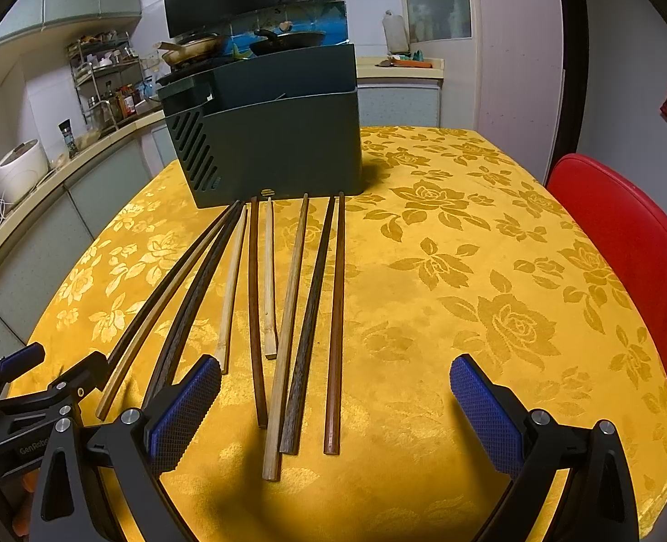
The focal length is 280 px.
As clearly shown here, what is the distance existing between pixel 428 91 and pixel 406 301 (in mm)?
943

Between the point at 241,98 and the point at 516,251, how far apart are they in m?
0.325

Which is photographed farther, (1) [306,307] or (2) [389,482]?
(1) [306,307]

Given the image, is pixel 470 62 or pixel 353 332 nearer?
pixel 353 332

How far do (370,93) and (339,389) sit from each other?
96.5 cm

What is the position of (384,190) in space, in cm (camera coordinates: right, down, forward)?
(5.6, -9.0, 30.2)

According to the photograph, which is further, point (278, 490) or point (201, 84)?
point (201, 84)

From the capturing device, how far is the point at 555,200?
0.890 feet

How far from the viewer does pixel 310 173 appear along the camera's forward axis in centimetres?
29.0

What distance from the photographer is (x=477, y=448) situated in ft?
0.356

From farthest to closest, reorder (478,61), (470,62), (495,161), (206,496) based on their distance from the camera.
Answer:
(470,62)
(478,61)
(495,161)
(206,496)

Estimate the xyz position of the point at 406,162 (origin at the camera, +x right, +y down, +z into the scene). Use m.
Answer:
(0.100, -0.149, 0.356)

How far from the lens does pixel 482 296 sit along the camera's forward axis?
0.180 m

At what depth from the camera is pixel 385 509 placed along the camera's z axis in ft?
0.308

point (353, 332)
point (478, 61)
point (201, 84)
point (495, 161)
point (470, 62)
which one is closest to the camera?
point (353, 332)

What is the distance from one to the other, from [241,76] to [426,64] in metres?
0.878

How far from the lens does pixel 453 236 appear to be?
233 millimetres

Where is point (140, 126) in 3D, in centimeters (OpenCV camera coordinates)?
(-77.4, -59.2, 82.0)

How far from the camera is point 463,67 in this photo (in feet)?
1.935

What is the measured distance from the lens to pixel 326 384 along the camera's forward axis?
148 millimetres

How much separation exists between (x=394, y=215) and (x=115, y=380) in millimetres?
280

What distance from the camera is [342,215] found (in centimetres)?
26.8

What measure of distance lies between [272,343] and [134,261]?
0.706 ft
